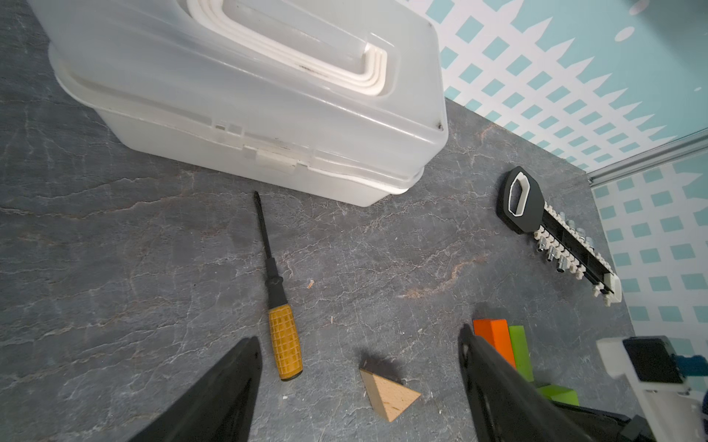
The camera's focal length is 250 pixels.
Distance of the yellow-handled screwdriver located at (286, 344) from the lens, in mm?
Estimated at 206 millimetres.
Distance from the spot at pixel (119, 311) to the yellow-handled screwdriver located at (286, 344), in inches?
About 4.9 inches apart.
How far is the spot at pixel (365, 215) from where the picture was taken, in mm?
Its depth is about 303 millimetres.
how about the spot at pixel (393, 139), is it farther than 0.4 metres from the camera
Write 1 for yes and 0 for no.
0
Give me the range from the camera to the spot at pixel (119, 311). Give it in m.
About 0.182 metres from the camera.
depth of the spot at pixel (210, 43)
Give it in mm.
The spot at pixel (210, 43) sits about 134 millimetres away.
